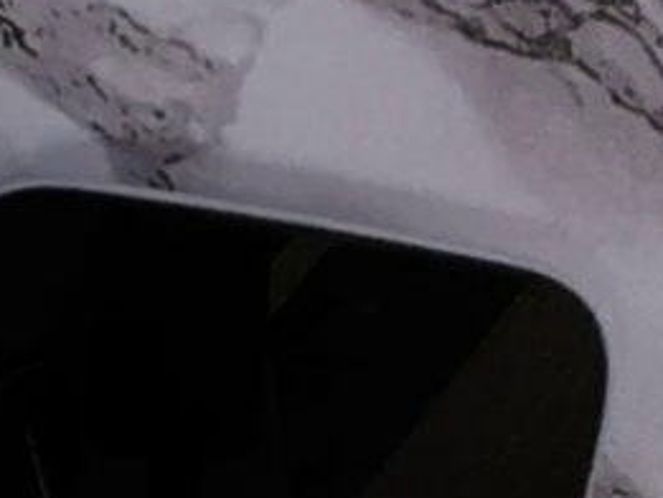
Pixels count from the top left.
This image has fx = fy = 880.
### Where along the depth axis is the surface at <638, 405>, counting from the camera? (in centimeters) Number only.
10.2

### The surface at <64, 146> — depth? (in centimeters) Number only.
9.1

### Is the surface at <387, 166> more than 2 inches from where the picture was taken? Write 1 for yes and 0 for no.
1

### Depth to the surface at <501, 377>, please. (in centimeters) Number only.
9.3

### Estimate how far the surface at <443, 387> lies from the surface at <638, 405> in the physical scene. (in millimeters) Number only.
29

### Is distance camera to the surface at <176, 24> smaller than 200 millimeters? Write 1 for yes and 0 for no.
1

